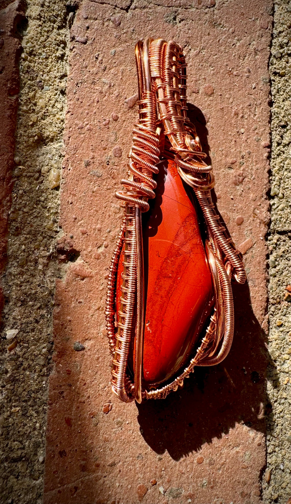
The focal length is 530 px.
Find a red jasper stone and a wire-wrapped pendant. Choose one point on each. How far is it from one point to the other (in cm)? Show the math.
Red jasper stone: at (172, 278), depth ≈ 12.6 cm
Wire-wrapped pendant: at (166, 245), depth ≈ 12.6 cm
Gap in the image plane ≈ 0.8 cm
Depth gap = 12.6 − 12.6 = 0.0 cm
Total distance = √(gap in the image plane² + depth gap²) = √(0.8² + 0.0²) = 0.8 cm
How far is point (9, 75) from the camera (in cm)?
14.4
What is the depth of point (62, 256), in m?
0.15
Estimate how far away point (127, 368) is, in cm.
12.9
